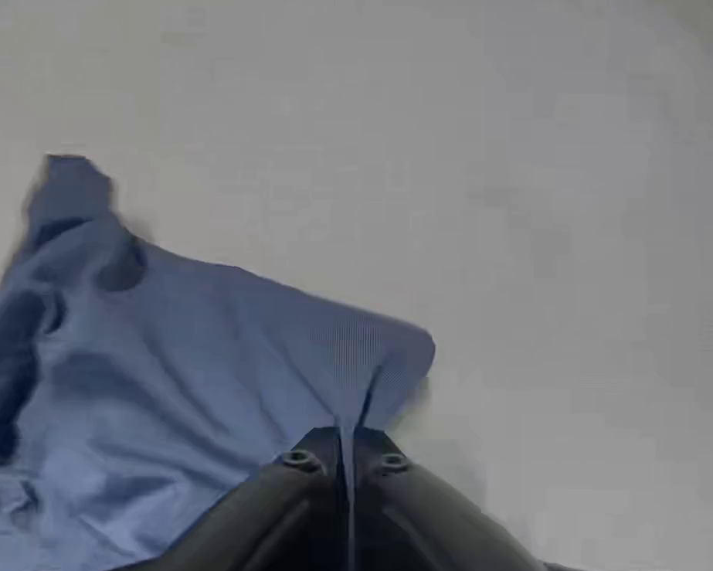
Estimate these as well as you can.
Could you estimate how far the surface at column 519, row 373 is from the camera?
15.9 cm.
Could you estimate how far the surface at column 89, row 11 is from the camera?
27.4 cm.
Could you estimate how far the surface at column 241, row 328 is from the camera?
14.6 cm.
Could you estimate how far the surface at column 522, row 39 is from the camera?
26.2 cm.
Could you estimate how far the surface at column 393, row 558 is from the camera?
7.7 cm.
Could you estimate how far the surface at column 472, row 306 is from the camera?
17.0 cm.
